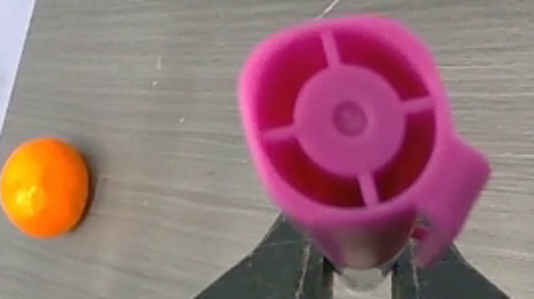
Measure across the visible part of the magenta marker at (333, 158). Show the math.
Actual span: about 1.8 cm
Edge pixels: (270, 192), (446, 99)
Apparent span = sqrt((446 - 270)^2 + (192 - 99)^2) = 199 px
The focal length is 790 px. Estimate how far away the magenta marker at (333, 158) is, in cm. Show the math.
Depth = focal length * actual span / apparent span = 790 * 1.8 / 199 = 7.1 cm
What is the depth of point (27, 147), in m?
0.669
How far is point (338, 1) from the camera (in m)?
0.553
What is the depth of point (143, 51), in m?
0.681
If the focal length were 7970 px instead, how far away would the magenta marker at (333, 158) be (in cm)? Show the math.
Depth = focal length * actual span / apparent span = 7970 * 1.8 / 199 = 72.1 cm
